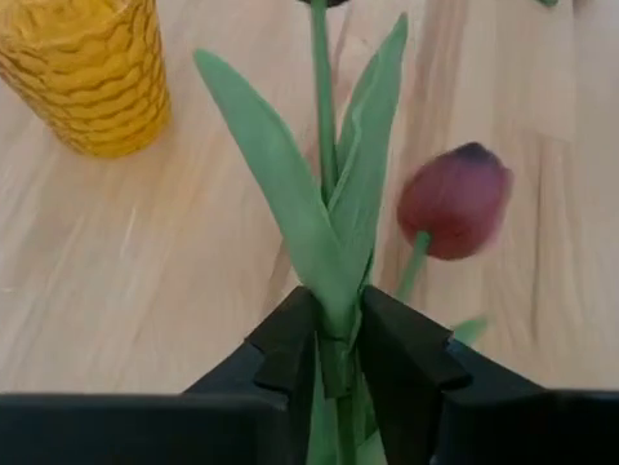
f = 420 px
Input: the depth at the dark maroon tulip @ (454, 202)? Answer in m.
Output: Around 0.142 m
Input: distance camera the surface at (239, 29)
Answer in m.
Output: Around 0.243 m
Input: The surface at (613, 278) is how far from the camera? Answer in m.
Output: Around 0.203 m
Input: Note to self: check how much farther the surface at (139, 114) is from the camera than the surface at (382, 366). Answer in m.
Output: Around 0.105 m
